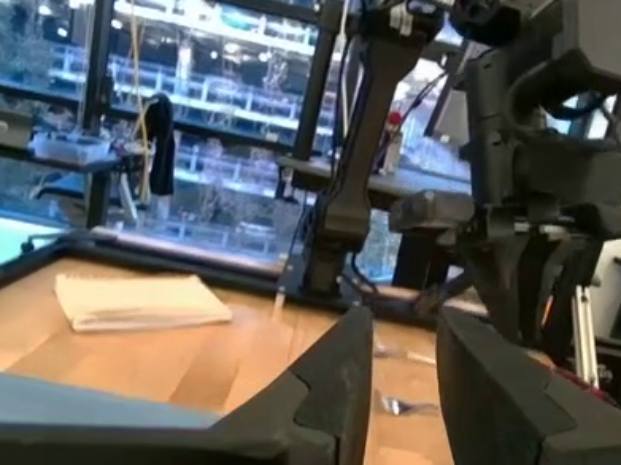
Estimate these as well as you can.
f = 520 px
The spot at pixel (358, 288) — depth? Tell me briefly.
Approximately 777 mm.
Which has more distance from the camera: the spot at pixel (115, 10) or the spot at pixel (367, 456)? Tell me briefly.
Looks like the spot at pixel (115, 10).
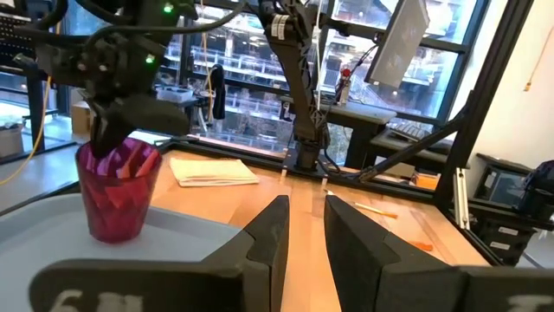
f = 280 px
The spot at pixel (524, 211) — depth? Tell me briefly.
Approximately 704 mm.
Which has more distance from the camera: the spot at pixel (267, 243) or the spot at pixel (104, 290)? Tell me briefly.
Looks like the spot at pixel (267, 243).
